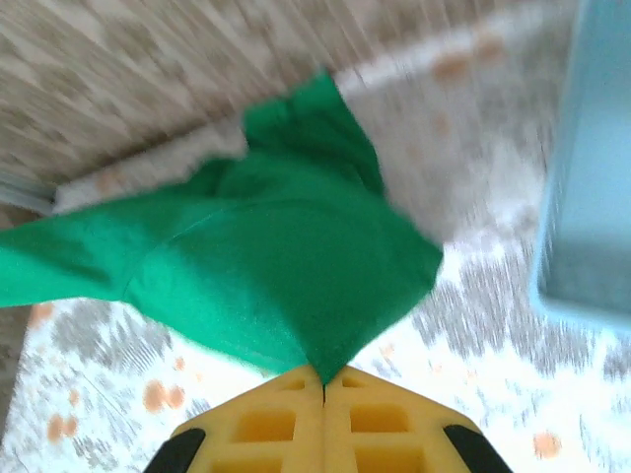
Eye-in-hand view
Query: Find the depth of pixel (407, 94).
Result: About 42.9 cm.
Query: Checking: how far is pixel (166, 38) from my camera right now?
Result: About 45.5 cm.
Query: Does pixel (338, 142) fall at a range of less than 30 cm from the camera? (yes/no)
Result: No.
Query: From the camera's viewpoint, is pixel (605, 351) closer in than pixel (465, 64)? (yes/no)
Result: Yes.
Query: In this picture, how far from the camera is pixel (583, 246)?
Result: About 30.5 cm.
Query: the depth at pixel (304, 423)?
Result: About 6.5 cm.
Query: Give the 3D distance separating pixel (605, 351) and pixel (583, 246).
Result: About 8.0 cm.
